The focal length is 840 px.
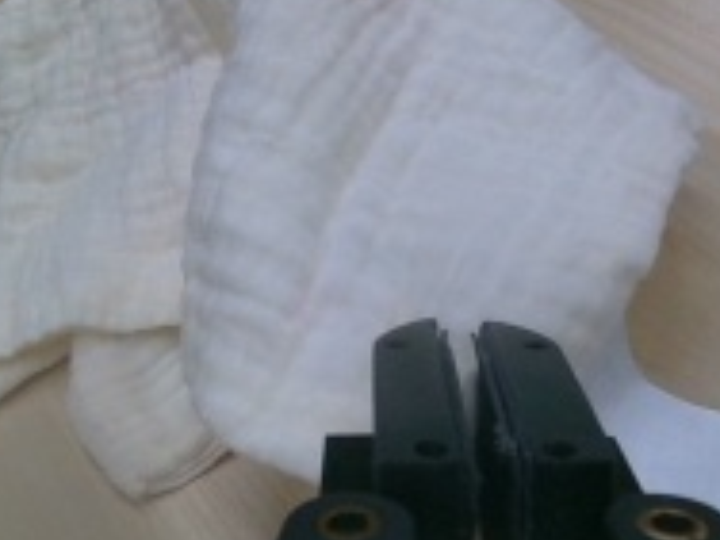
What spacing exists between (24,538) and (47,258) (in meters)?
0.072

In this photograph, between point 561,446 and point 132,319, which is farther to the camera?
point 132,319

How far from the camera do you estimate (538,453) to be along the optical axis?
7.5 cm

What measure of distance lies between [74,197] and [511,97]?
0.115 meters

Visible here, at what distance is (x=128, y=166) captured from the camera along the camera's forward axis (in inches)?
8.35

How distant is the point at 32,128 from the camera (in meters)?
0.232

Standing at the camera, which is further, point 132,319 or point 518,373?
point 132,319

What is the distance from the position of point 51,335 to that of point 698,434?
143mm

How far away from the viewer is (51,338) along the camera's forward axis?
0.647 feet

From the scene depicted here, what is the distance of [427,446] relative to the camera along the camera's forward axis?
0.257 ft

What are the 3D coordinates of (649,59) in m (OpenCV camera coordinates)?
(0.075, -0.054, 0.219)

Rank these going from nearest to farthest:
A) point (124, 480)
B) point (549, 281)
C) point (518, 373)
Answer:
point (518, 373)
point (549, 281)
point (124, 480)

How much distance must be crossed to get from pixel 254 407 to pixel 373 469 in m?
0.062

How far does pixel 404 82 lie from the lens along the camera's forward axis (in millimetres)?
169

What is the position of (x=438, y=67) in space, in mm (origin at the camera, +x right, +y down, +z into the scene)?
(16, -40, 169)

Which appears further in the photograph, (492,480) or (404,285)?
(404,285)

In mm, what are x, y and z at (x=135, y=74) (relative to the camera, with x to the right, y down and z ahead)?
(-58, -51, 224)

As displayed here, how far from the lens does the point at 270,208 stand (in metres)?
0.155

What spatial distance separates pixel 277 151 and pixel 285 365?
0.044m

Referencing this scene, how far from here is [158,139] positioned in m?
0.210

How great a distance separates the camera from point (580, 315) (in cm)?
13.5

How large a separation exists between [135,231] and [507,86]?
9.4 centimetres

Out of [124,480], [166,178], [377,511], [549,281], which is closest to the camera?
[377,511]
